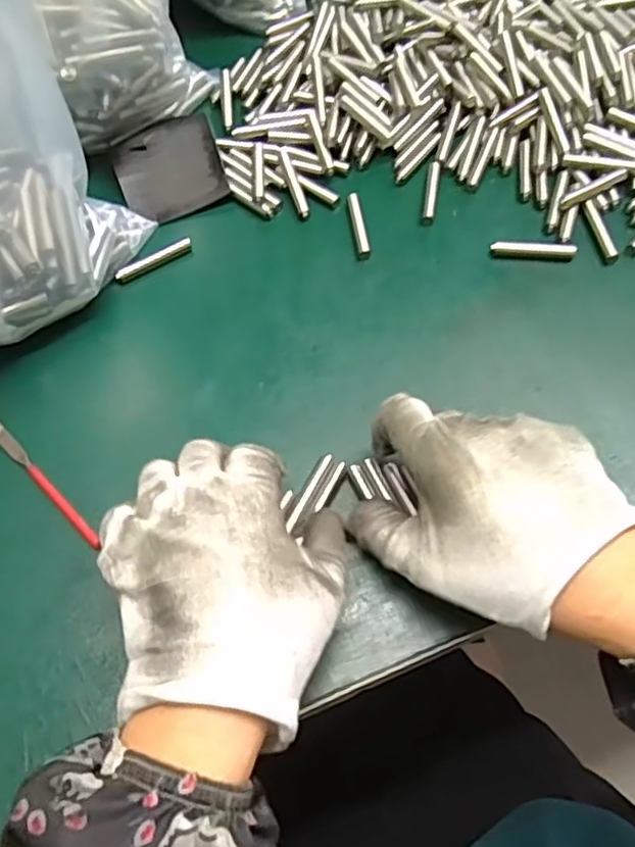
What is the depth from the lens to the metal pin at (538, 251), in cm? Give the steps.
Edge pixels: (489, 249), (576, 252)
Physical size parallel to the image plane ≈ 5.1 cm
Apparent size = √((576 - 489)² + (252 - 249)²) = 87 px
Focal length ≈ 680 px
Distance = focal length · physical size / apparent size = 680 · 5.1 / 87 = 39.9 cm
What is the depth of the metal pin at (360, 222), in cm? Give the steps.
Edge pixels: (352, 192), (365, 259)
Physical size parallel to the image plane ≈ 4.1 cm
Apparent size = √((365 - 352)² + (259 - 192)²) = 68 px
Distance = focal length · physical size / apparent size = 680 · 4.1 / 68 = 41.0 cm
